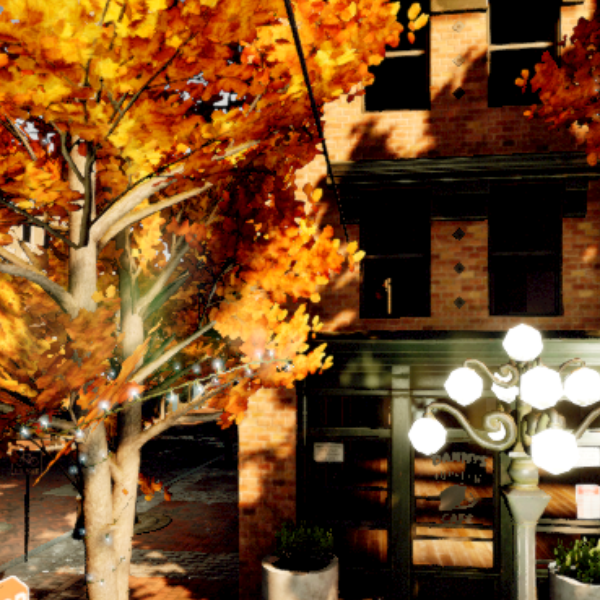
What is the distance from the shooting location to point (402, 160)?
7.54 m

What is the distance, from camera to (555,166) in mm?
7264

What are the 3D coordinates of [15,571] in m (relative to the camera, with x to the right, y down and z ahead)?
(-4.83, 4.65, 8.59)

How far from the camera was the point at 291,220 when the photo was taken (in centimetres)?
401

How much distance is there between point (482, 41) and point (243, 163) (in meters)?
5.84

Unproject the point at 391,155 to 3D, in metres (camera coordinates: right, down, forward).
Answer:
(1.35, -2.05, 7.83)

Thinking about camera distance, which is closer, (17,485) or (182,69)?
(182,69)

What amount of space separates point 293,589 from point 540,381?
473 centimetres

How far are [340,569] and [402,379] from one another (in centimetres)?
288

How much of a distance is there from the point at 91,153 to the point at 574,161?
6.53m

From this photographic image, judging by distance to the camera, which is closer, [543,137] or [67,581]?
[543,137]

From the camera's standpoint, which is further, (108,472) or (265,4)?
(108,472)

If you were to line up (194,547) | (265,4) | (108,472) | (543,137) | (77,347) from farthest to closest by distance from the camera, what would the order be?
(194,547)
(543,137)
(108,472)
(77,347)
(265,4)

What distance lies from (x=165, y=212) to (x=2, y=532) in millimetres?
7898

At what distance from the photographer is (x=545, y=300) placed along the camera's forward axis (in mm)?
21394

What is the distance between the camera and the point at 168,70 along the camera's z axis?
2728mm

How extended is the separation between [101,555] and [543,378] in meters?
3.54

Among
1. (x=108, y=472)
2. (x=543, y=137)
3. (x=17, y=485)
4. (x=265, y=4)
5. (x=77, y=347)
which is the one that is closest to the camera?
(x=265, y=4)

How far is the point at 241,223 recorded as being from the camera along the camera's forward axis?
4097 millimetres

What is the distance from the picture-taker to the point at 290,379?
4.85m

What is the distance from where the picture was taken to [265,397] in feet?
24.4

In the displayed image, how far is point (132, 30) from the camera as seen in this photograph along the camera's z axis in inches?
96.6

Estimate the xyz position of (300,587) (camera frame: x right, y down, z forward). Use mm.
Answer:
(7, 3597, 6099)
